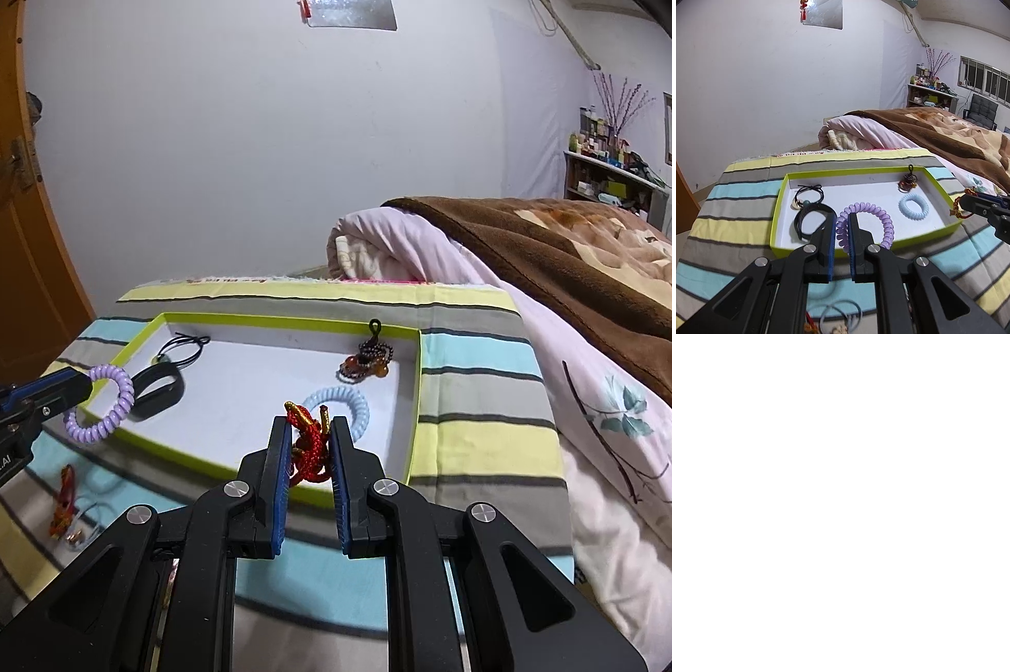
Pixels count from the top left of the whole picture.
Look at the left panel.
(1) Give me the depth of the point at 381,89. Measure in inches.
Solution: 40.3 in
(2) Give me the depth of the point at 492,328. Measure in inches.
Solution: 11.7 in
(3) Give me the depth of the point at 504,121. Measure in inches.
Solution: 48.7 in
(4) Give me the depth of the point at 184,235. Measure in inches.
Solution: 44.5 in
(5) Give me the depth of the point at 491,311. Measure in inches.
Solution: 12.7 in
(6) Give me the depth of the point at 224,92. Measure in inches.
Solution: 34.1 in
